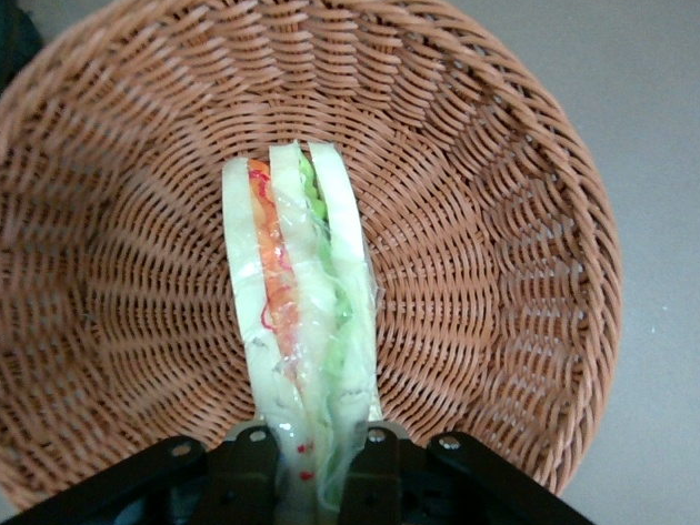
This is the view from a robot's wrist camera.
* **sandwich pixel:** (297, 335)
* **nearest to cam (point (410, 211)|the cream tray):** not in the image
